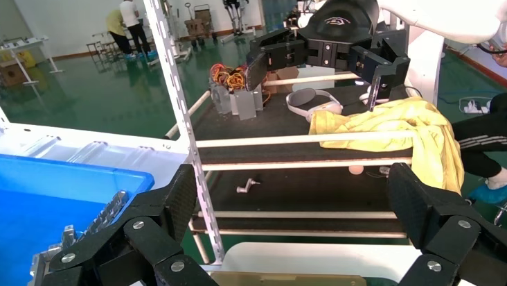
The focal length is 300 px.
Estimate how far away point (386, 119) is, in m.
1.132
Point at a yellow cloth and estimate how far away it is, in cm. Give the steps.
Location: (114, 20)
Opposite edges: (113, 11), (116, 33)
Apparent size = sqrt((116 - 113)^2 + (33 - 11)^2) = 22 px
Real size ≈ 36.8 cm
Depth = focal length * real size / apparent size = 300 * 36.8 / 22 = 501.8 cm
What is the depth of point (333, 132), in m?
1.226
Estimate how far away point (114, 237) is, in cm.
10.4
